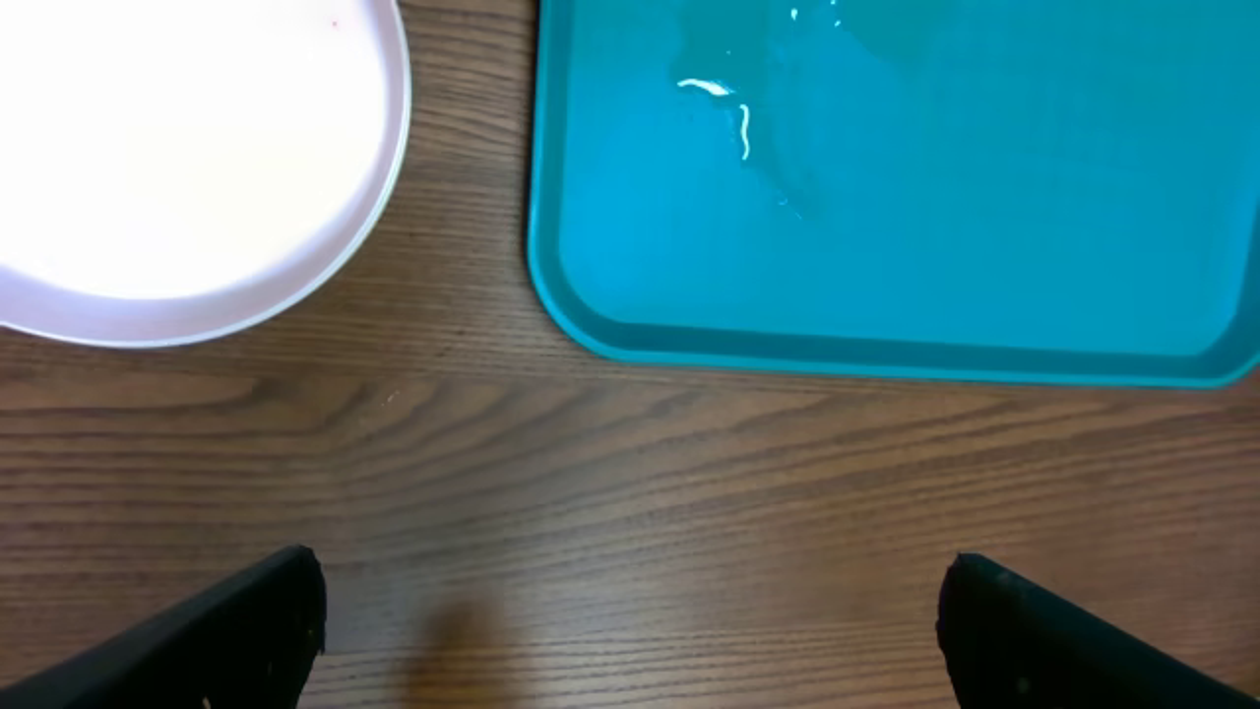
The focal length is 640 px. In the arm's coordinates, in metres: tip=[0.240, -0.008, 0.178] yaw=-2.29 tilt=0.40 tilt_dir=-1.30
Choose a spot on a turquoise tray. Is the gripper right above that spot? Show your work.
Turquoise tray: at (873, 188)
Where the gripper would land: (531, 380)
Offset right in the picture ≈ 0.157 m
Offset up in the picture ≈ 0.087 m
Picture right, in the arm's axes = (cos(yaw), sin(yaw)) = (cos(-2.29), sin(-2.29)) = (-0.659, -0.752)
Picture up, in the arm's axes = (-sin(yaw), cos(yaw)) = (0.752, -0.659)
Move = offset right × picture right + offset up × picture up = 0.157 × (-0.659, -0.752) + 0.087 × (0.752, -0.659) = (-0.038, -0.175) m
New position = tip + move = (0.240, -0.008) + (-0.038, -0.175) = (0.202, -0.183) m
Distance to move = √((-0.038)² + (-0.175)²) = 0.179 m
Lined up (within 0.02 m)? 0.179 ≥ 0.02, so no
